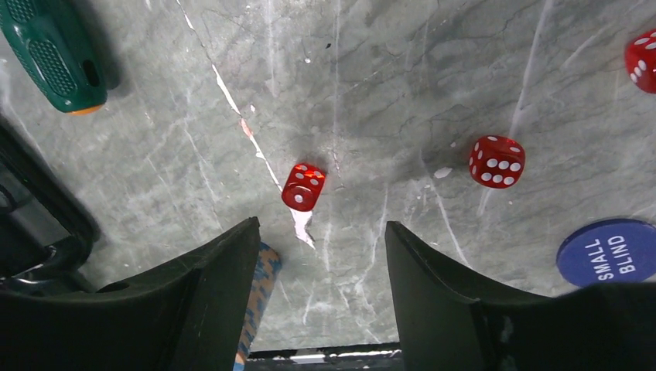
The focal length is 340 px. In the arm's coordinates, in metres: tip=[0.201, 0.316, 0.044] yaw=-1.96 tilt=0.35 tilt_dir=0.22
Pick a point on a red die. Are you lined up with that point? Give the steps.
Red die: at (303, 186)
Spot straight below the gripper: (336, 184)
Offset right in the image ≈ -0.013 m
Offset up in the image ≈ 0.008 m
Image right, in the arm's axes = (cos(yaw), sin(yaw)) = (cos(-1.96), sin(-1.96)) = (-0.379, -0.925)
Image up, in the arm's axes = (-sin(yaw), cos(yaw)) = (0.925, -0.379)
Move = offset right × image right + offset up × image up = -0.013 × (-0.379, -0.925) + 0.008 × (0.925, -0.379) = (0.012, 0.009) m
Goal = tip + move = (0.201, 0.316) + (0.012, 0.009) = (0.213, 0.325) m
Distance to move = √(0.012² + 0.009²) = 0.015 m
Lined up (within 0.02 m)? 0.015 < 0.02, so yes
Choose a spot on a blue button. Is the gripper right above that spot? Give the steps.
Blue button: at (607, 251)
Spot straight below the gripper: (336, 184)
Offset right in the image ≈ 0.140 m
Offset up in the image ≈ -0.025 m
Image right, in the arm's axes = (cos(yaw), sin(yaw)) = (cos(-1.96), sin(-1.96)) = (-0.379, -0.925)
Image up, in the arm's axes = (-sin(yaw), cos(yaw)) = (0.925, -0.379)
Move = offset right × image right + offset up × image up = 0.140 × (-0.379, -0.925) + (-0.025) × (0.925, -0.379) = (-0.076, -0.120) m
Goal = tip + move = (0.201, 0.316) + (-0.076, -0.120) = (0.125, 0.196) m
Distance to move = √((-0.076)² + (-0.120)²) = 0.142 m
Lined up (within 0.02 m)? 0.142 ≥ 0.02, so no
